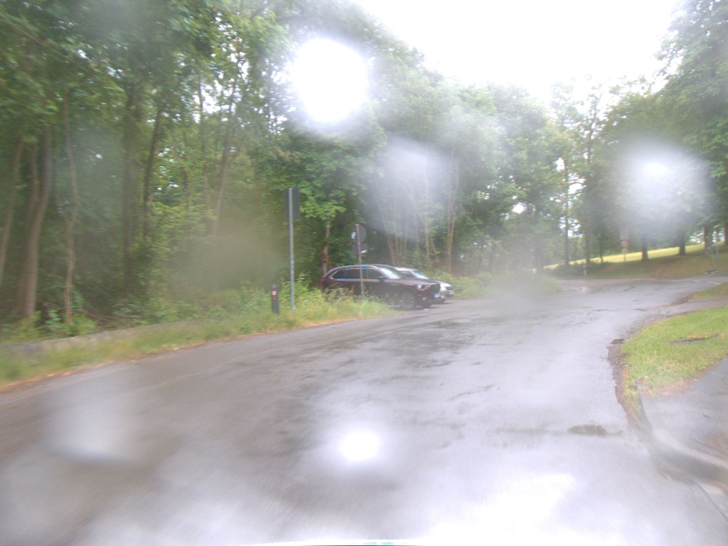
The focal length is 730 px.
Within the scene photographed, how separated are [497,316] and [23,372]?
13022 mm

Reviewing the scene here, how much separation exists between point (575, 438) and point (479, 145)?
41.1 metres

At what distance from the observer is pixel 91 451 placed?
622cm

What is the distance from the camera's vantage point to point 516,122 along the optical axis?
52117mm

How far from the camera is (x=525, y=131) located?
54735mm

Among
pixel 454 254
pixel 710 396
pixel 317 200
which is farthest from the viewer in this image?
pixel 454 254

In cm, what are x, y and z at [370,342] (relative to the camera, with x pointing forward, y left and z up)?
(1381, -12, -124)

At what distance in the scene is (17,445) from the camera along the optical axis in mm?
6401

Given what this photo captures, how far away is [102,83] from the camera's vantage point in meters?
12.4

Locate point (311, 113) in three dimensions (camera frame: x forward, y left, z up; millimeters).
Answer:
(42190, 3022, 8734)

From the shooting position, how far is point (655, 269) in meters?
60.4

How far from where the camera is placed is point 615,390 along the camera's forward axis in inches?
359

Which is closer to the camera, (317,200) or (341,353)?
(341,353)

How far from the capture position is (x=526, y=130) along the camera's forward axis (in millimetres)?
54561

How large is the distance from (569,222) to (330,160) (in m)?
36.6

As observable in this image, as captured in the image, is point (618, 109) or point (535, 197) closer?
point (535, 197)

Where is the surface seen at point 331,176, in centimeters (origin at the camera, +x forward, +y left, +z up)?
(4227, 189, 531)

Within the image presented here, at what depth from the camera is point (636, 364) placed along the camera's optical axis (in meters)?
11.0

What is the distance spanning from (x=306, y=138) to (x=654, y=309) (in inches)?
997

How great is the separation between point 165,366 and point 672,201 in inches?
2189

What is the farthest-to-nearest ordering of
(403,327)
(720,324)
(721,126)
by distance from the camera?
(721,126) → (403,327) → (720,324)

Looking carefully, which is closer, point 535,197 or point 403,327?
point 403,327

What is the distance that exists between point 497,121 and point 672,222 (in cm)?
1832
